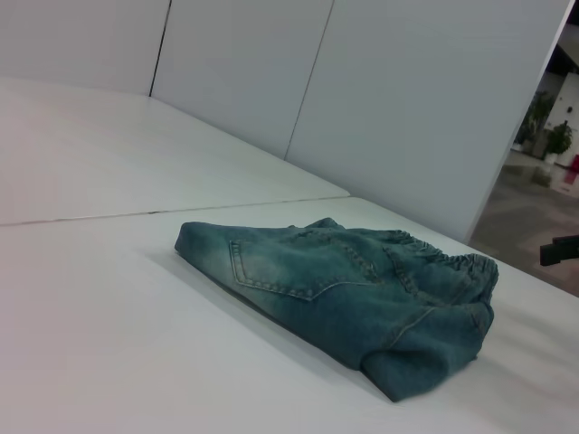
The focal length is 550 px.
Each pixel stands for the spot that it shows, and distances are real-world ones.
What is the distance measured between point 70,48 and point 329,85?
520 millimetres

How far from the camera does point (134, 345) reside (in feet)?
1.215

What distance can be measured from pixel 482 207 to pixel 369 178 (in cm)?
20.5

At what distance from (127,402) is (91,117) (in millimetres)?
732

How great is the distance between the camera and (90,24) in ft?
3.660

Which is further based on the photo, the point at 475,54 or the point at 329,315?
the point at 475,54

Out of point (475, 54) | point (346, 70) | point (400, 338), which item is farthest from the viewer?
point (346, 70)

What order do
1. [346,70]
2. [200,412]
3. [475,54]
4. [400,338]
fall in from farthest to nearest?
[346,70] → [475,54] → [400,338] → [200,412]

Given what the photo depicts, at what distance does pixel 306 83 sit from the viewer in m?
1.076

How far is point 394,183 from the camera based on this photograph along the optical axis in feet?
3.246

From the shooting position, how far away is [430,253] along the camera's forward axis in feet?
1.927

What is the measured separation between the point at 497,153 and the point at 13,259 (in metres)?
0.729

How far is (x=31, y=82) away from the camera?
1.060 m

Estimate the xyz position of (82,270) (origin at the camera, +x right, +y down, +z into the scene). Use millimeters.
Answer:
(-161, 41, 445)

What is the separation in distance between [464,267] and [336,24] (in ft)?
2.054

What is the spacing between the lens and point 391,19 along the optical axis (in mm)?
967

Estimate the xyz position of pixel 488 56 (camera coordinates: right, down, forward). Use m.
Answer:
(0.324, -0.260, 0.882)

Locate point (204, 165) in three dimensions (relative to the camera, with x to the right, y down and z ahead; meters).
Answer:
(-0.124, -0.085, 0.871)

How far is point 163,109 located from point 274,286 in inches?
33.52

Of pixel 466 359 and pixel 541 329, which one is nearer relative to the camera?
pixel 466 359

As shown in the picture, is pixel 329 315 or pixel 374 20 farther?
pixel 374 20

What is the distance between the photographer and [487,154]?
2.941 ft

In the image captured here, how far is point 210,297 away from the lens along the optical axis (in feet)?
1.527
